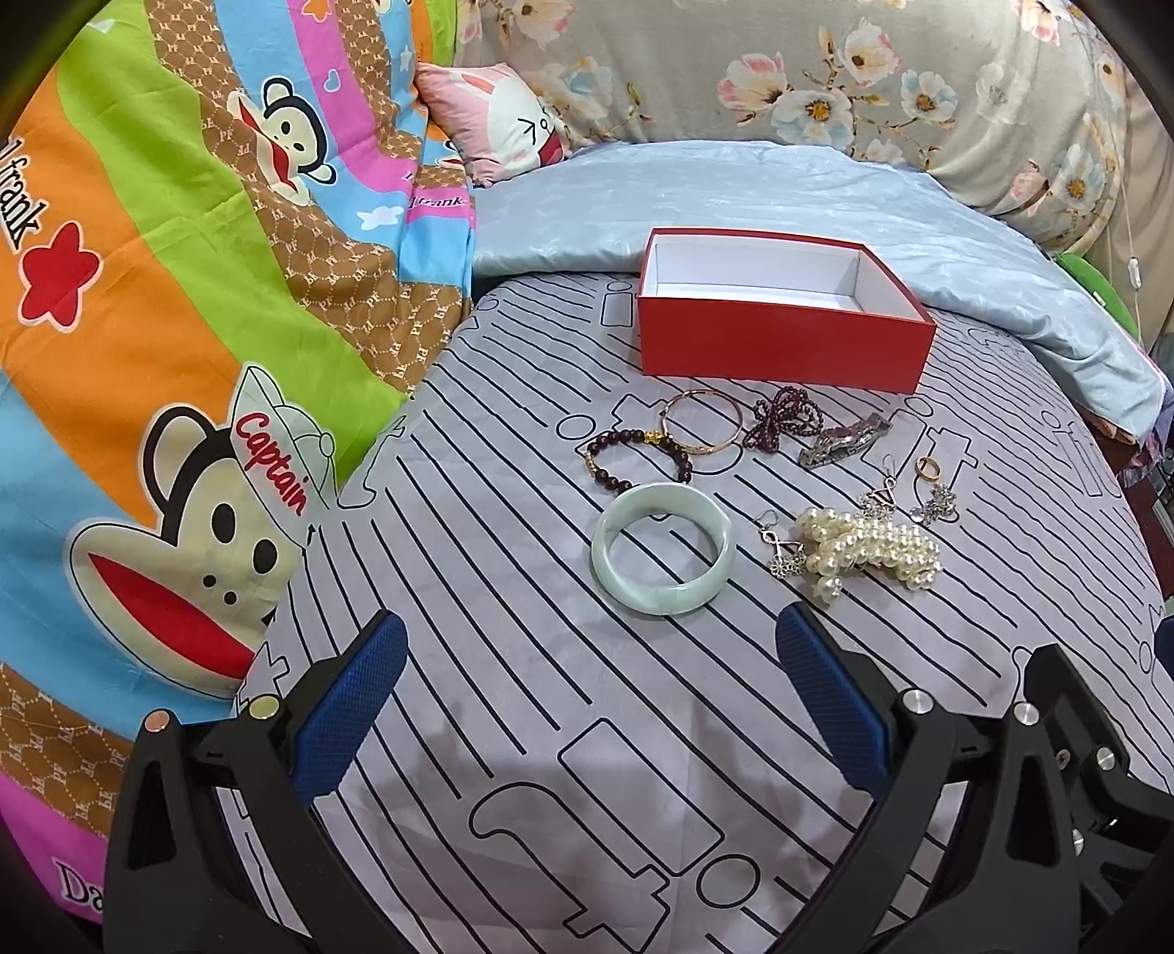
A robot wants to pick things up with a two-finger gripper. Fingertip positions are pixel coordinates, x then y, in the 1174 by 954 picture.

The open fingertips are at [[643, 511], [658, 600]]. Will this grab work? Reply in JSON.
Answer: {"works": false, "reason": "too_narrow"}

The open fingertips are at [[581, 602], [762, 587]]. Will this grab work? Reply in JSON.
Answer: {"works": false, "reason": "slips"}

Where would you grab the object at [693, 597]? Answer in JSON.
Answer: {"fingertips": [[577, 546], [751, 553]]}

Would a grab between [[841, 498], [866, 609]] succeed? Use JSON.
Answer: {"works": true}

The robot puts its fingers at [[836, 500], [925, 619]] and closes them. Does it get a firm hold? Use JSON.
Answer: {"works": true}

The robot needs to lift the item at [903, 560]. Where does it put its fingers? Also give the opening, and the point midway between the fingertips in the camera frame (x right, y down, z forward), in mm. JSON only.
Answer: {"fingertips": [[864, 512], [889, 598]], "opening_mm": 55, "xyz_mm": [154, 41, 202]}

